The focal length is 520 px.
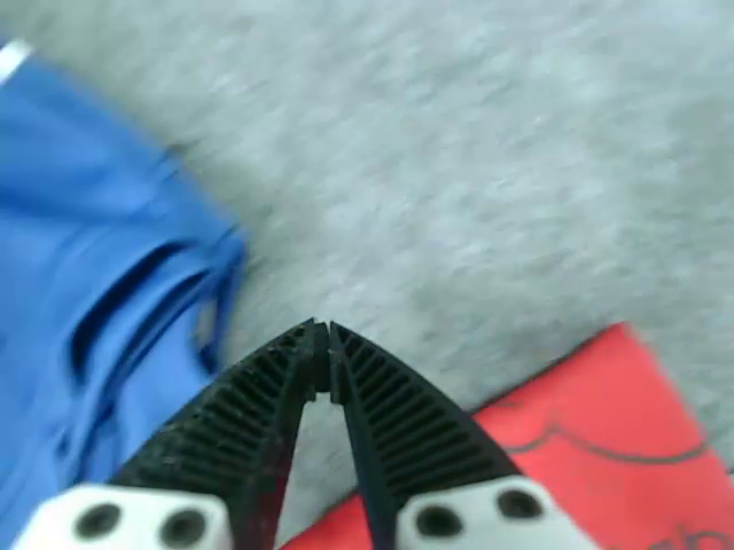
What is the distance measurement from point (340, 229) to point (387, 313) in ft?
0.105

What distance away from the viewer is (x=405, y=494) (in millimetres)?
83

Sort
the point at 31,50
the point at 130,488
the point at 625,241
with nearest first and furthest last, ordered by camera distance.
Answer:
the point at 130,488 → the point at 31,50 → the point at 625,241

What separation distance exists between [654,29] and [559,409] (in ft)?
0.362

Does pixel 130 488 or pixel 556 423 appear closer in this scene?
pixel 130 488

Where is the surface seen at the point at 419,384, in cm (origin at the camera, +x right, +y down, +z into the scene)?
(1.2, 2.4, 10.7)

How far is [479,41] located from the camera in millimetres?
141

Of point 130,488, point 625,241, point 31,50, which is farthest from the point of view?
point 625,241

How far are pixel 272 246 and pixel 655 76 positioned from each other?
0.120 m

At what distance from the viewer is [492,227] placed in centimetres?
15.9

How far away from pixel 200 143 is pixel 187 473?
3.72 inches

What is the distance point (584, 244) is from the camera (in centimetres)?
16.3

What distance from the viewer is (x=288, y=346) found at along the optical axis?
0.123 metres

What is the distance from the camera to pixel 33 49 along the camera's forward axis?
0.137 meters

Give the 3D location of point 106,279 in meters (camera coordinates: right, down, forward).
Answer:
(-0.070, 0.003, 0.144)

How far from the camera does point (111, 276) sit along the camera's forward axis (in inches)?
5.65

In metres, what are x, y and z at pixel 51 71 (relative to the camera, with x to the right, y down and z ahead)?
(-0.082, -0.052, 0.138)

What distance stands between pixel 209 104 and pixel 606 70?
0.110 metres

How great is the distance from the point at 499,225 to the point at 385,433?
0.280 ft

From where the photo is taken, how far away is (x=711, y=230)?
0.537ft

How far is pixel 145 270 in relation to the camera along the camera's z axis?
0.146 meters
